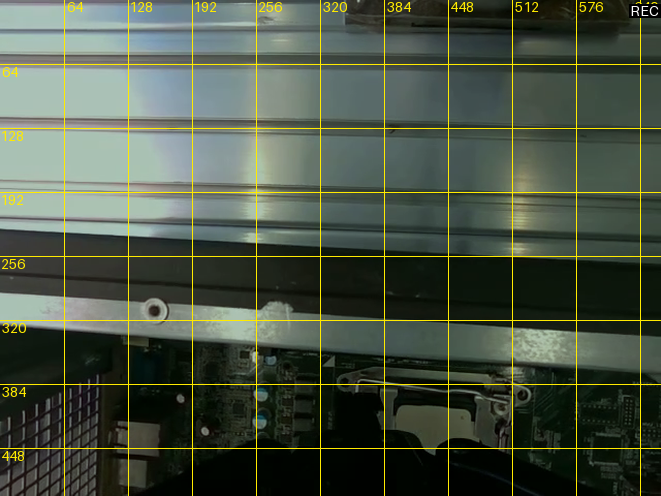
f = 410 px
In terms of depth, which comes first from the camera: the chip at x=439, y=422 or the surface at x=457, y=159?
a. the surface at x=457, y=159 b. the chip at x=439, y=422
b. the chip at x=439, y=422
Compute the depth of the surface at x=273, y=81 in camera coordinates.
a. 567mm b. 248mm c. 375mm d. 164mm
b. 248mm
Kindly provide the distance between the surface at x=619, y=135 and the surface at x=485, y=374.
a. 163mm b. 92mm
a. 163mm
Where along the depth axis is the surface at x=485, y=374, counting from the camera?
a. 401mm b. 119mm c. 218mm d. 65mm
c. 218mm
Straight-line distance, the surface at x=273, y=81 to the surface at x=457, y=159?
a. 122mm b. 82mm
a. 122mm
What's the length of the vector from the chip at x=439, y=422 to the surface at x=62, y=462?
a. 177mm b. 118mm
a. 177mm
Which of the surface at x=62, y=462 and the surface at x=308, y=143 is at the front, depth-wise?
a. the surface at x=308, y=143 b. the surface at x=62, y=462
b. the surface at x=62, y=462
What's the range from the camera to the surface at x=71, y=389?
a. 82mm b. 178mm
b. 178mm
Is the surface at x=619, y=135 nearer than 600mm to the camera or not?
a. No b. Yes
b. Yes
